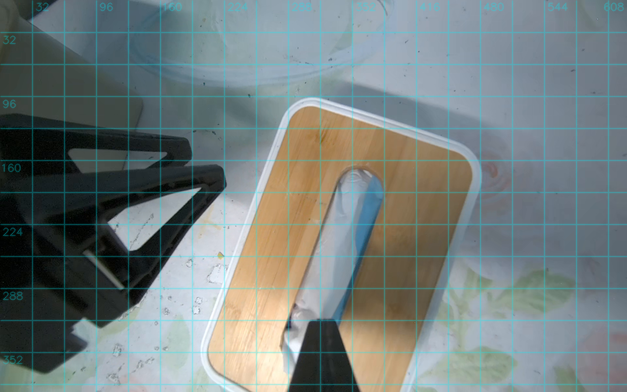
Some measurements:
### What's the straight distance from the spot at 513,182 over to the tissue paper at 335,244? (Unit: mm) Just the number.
161

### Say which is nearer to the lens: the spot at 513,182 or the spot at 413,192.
spot at 413,192

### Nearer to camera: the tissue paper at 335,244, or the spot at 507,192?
tissue paper at 335,244

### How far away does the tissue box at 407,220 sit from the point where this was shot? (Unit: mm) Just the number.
129

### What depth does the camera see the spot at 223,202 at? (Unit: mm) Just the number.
212

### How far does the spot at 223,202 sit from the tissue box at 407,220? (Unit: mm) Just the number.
165

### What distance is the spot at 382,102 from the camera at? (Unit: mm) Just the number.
199

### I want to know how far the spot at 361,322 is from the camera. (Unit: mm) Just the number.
125

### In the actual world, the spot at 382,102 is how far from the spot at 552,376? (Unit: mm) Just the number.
238

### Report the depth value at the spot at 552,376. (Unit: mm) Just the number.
163

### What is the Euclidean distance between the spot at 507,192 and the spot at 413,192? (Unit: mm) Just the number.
108

